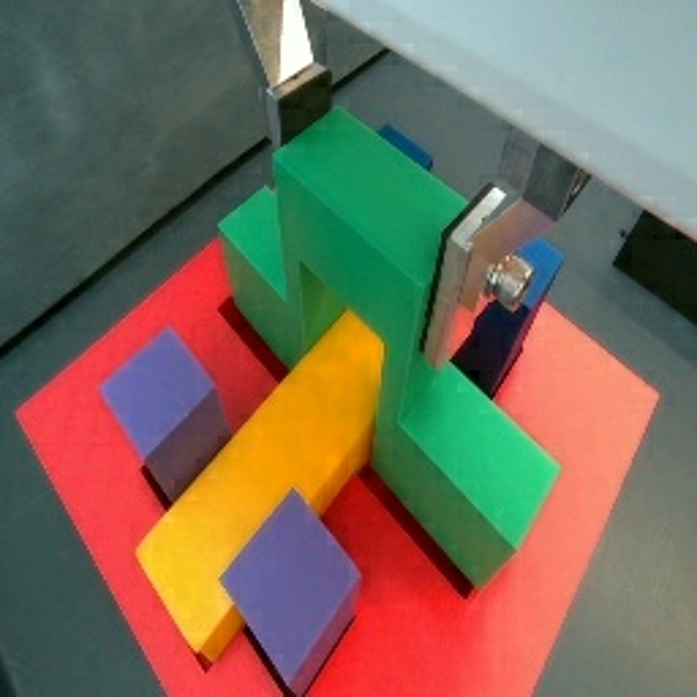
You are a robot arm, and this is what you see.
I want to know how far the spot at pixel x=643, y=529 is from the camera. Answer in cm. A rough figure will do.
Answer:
24 centimetres
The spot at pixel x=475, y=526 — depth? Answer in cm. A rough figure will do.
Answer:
15 centimetres
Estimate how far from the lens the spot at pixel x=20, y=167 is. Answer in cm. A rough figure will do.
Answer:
28 centimetres
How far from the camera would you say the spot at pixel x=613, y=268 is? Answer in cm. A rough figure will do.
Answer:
33 centimetres
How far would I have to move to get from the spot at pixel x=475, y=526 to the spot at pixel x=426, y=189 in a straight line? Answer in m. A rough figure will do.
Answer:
0.09 metres
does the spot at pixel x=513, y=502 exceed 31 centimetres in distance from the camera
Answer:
No
